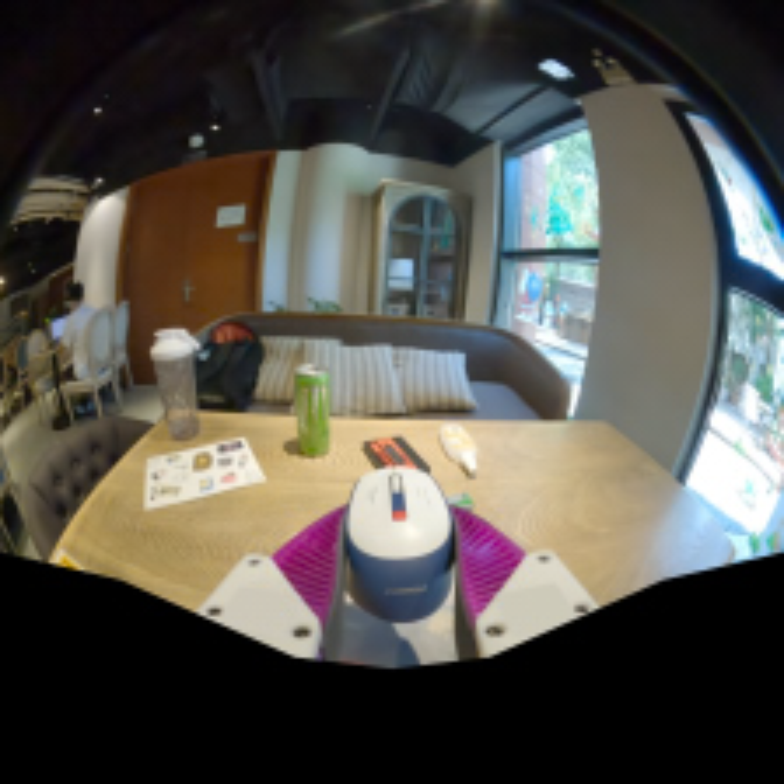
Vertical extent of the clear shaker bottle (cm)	20.8
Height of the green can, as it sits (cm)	14.8
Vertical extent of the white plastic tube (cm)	1.7
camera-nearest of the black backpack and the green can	green can
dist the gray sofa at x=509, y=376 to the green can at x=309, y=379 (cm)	135.9
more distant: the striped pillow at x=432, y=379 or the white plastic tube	striped pillow
